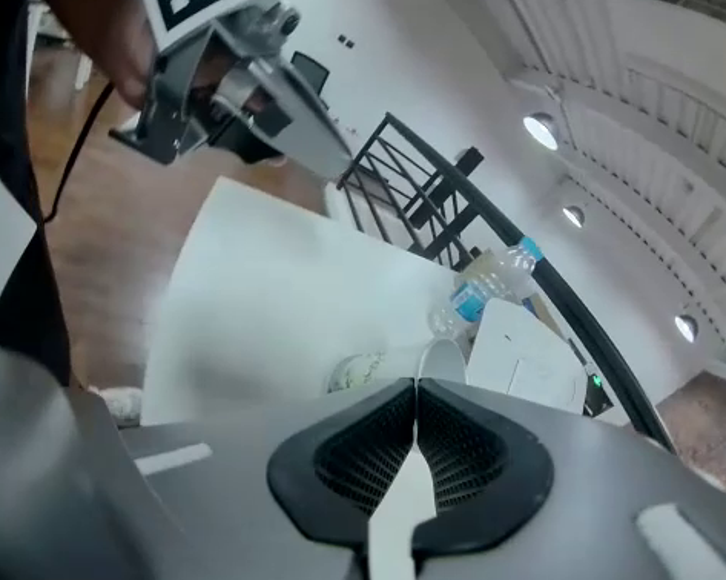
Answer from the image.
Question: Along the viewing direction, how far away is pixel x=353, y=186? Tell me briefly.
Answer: Looks like 226 cm.

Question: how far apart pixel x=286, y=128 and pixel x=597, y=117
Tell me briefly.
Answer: Best guess: 346 cm.

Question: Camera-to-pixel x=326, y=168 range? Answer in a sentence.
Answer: I'd say 16 cm.

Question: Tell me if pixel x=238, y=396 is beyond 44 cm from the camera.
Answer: No

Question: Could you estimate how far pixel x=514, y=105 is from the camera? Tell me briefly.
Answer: Maybe 262 cm.

